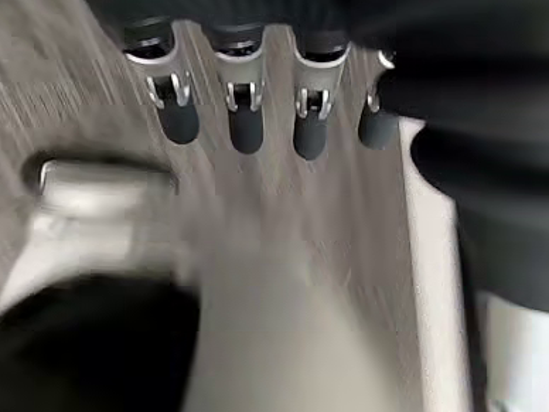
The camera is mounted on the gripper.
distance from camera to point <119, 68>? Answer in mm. 578 mm
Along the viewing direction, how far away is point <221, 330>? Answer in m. 0.15 m
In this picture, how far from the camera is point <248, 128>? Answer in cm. 18 cm
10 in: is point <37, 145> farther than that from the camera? yes
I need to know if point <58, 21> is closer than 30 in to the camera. yes
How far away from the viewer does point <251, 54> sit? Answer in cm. 16 cm
